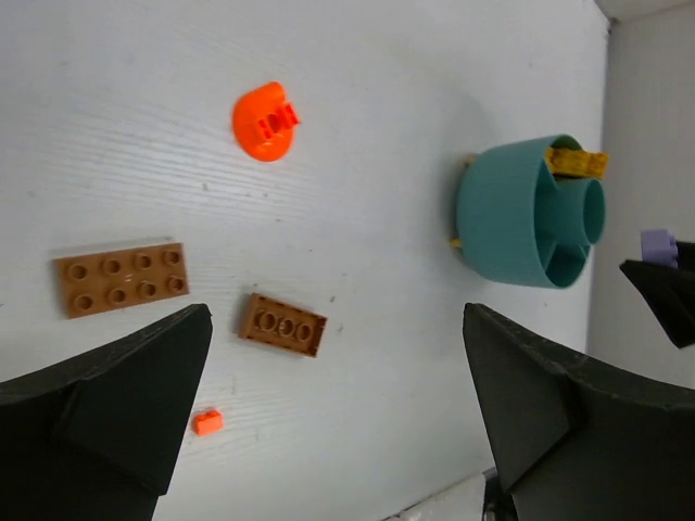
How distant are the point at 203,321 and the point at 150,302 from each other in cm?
12.1

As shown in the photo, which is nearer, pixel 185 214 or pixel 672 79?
pixel 185 214

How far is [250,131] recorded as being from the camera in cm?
27.7

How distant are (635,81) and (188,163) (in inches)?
33.24

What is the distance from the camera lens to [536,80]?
0.556 m

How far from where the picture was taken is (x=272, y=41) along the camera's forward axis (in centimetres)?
29.4

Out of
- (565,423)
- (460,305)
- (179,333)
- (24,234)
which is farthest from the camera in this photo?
(460,305)

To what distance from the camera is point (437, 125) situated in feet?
1.377

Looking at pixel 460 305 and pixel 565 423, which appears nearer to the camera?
pixel 565 423

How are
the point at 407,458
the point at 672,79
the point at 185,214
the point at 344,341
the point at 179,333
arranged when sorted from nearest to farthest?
the point at 179,333 < the point at 185,214 < the point at 344,341 < the point at 407,458 < the point at 672,79

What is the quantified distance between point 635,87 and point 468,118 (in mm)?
527

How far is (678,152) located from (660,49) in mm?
192

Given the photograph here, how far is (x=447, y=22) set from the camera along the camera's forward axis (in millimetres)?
424

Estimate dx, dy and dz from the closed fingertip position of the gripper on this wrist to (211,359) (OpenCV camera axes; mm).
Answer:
(-85, 44, 126)

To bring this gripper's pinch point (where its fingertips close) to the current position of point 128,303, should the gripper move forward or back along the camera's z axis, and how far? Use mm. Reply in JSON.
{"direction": "forward", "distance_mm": 82}

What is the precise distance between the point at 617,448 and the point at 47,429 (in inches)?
3.65

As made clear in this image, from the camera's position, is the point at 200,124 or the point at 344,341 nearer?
the point at 200,124

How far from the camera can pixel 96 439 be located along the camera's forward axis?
0.085m

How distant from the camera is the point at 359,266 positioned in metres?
0.360

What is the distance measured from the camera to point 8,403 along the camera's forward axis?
0.066m

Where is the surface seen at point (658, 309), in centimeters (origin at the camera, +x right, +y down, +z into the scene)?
(25.5, 3.6, 34.8)

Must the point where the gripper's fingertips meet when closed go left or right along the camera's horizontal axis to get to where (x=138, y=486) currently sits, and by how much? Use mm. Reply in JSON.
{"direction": "left", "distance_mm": 45}

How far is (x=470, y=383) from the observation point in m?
0.484

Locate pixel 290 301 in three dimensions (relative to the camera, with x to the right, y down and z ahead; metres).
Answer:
(-0.044, 0.025, 0.315)

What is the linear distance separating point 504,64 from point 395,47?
7.65 inches

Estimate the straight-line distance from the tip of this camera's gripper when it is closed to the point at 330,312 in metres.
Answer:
0.193

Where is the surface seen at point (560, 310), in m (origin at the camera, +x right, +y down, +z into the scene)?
(0.320, 0.067, 0.643)
